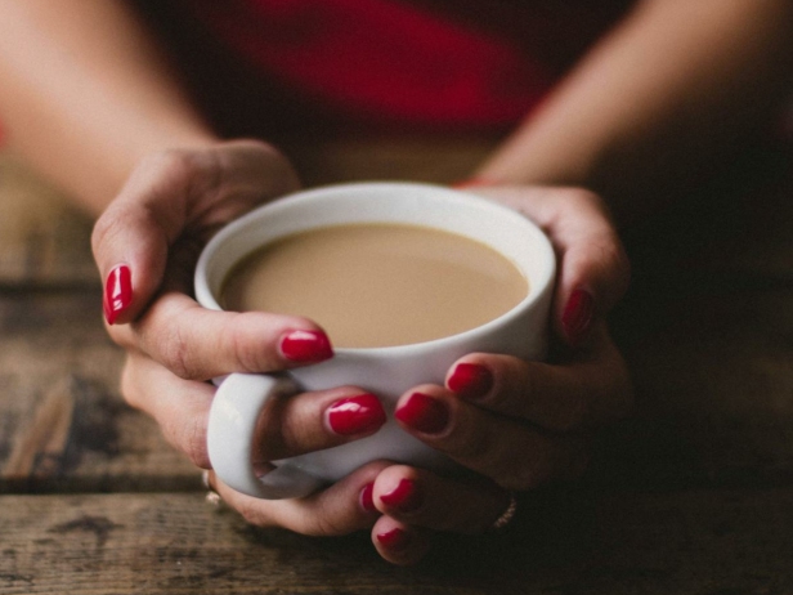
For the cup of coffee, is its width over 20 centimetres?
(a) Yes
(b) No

(b) No

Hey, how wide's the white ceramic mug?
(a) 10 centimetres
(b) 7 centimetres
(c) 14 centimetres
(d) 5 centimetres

(a) 10 centimetres

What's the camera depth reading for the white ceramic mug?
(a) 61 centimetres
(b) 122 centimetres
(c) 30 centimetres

(c) 30 centimetres

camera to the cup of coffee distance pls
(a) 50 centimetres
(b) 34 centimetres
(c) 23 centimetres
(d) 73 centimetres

(b) 34 centimetres

